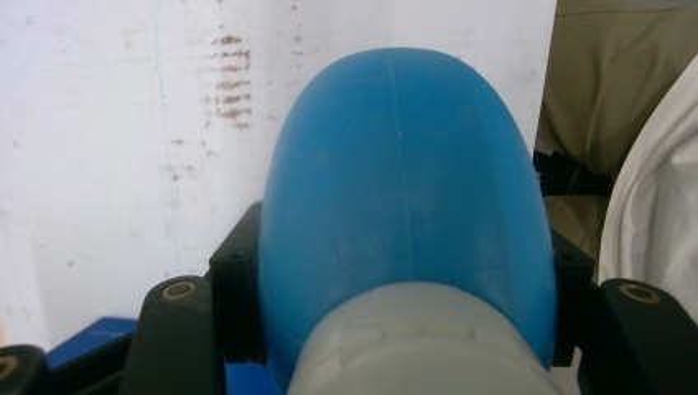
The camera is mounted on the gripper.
At what distance from the camera does the bottle at (407,204) appear? Round it.
Answer: About 7 cm.
How far back from the lens is pixel (618,288)? Round it.
Answer: About 7 cm.
how far away is pixel (611,56) from the camera in this shot
Round it.
Answer: About 35 cm.
What depth does the camera see pixel (632,124) at? Round it.
Answer: About 37 cm.
Please verify whether the lens is less than 16 cm from pixel (305,37).
Answer: No.
